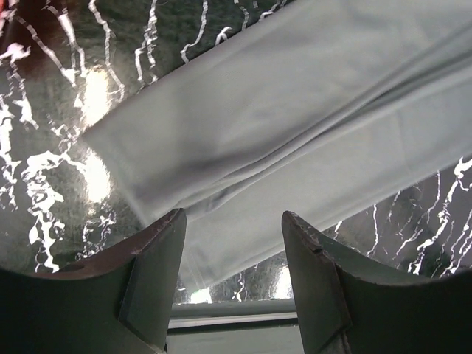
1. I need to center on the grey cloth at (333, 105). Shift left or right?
Right.
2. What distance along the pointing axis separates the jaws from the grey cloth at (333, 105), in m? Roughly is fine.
0.14 m.
